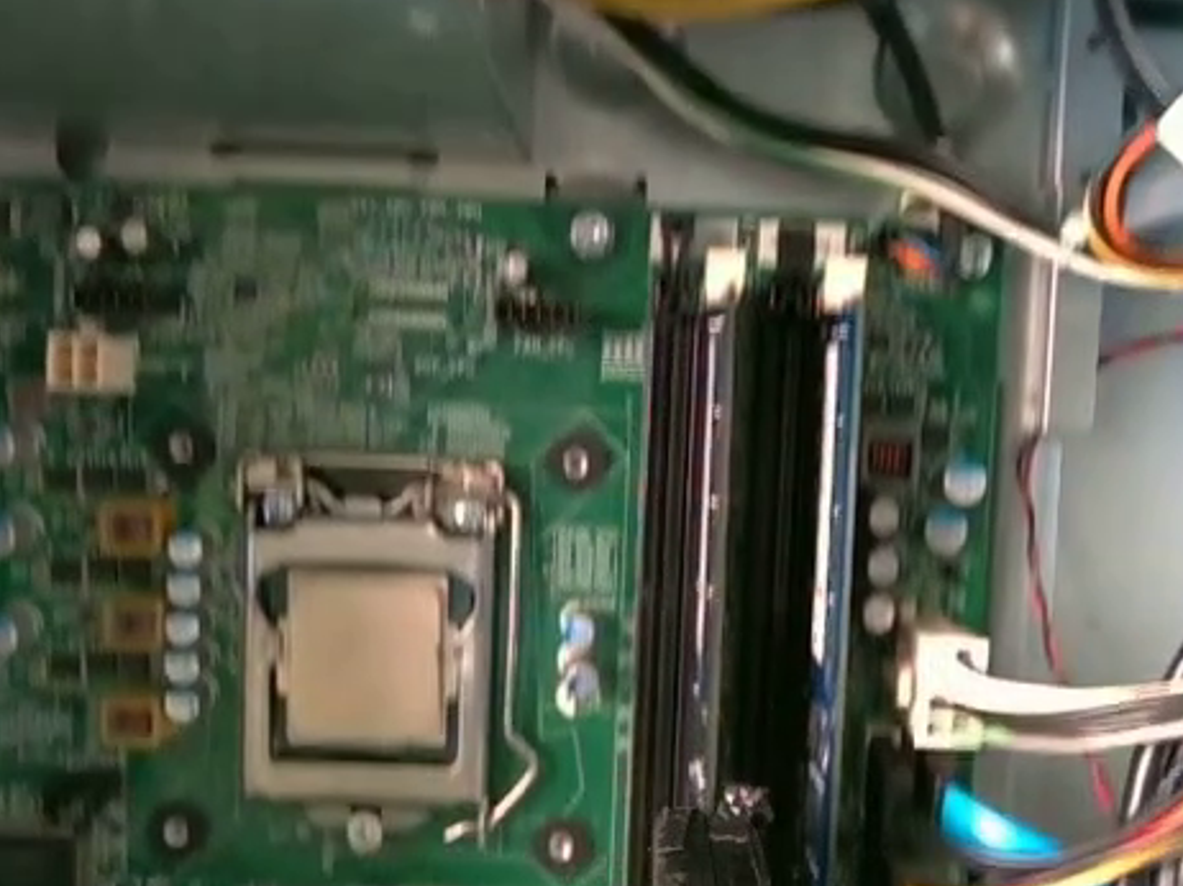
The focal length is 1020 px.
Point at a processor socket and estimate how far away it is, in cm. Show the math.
Pixel: (362, 644)
Edge pixels: (380, 457), (380, 805)
Span in pixels = 805 - 457 = 348 px
Actual span ≈ 6.7 cm
Depth = focal length × actual span / span in pixels = 1020 × 6.7 / 348 = 19.6 cm
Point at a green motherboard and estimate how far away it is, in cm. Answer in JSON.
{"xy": [395, 308], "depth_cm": 19.4}
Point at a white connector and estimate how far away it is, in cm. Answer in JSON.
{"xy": [938, 682], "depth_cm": 17.5}
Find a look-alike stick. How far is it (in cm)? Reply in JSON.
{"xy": [818, 539], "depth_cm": 17.8}
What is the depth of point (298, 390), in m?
0.194
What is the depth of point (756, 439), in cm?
18.9
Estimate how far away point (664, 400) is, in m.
0.192
